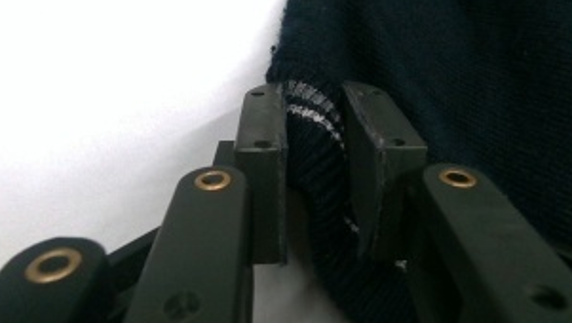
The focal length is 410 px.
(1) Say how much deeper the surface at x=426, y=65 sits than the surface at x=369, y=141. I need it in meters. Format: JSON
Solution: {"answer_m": 0.060}
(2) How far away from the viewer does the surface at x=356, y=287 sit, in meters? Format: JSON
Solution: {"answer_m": 0.116}
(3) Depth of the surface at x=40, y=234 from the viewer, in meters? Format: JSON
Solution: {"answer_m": 0.115}
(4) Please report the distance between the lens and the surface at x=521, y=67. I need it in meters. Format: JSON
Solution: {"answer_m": 0.147}
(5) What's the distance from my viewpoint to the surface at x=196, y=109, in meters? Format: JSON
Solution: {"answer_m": 0.135}
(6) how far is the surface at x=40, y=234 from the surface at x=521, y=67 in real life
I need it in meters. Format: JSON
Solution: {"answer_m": 0.166}
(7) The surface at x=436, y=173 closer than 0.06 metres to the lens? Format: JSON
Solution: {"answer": false}
